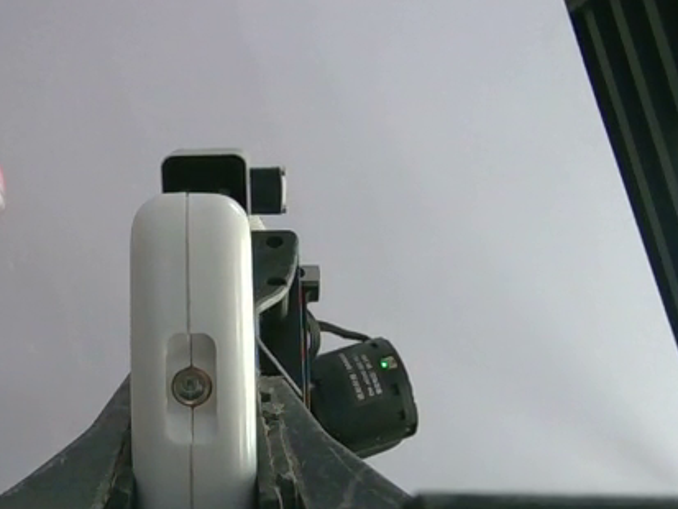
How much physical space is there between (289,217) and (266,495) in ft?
2.686

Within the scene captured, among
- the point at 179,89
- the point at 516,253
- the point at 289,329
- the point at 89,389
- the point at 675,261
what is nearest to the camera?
the point at 289,329

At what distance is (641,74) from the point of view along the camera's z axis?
8.599 feet

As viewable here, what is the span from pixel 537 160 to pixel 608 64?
2.070m

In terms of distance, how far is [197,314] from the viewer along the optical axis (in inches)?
3.71

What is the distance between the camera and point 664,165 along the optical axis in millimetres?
2668

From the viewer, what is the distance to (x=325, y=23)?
3.093 ft

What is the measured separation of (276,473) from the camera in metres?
0.093

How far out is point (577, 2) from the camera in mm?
2833

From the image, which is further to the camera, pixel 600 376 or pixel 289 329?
pixel 600 376

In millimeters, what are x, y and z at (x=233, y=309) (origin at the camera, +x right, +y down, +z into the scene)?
(-15, 8, 96)

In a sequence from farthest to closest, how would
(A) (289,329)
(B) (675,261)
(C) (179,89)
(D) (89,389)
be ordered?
1. (B) (675,261)
2. (C) (179,89)
3. (D) (89,389)
4. (A) (289,329)

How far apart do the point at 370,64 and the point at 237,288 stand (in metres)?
0.886

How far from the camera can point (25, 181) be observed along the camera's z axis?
2.749ft

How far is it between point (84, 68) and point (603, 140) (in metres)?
0.677

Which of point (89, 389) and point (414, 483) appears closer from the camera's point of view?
point (89, 389)

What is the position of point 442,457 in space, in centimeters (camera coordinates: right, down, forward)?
(12.7, 25.7, 91.5)

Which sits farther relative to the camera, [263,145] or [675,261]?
[675,261]

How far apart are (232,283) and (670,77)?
265.3cm

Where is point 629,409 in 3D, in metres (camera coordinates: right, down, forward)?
(0.368, 0.202, 0.970)

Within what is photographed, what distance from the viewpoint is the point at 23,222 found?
0.831 metres

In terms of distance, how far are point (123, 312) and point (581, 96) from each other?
0.657m

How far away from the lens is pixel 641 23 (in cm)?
263.4
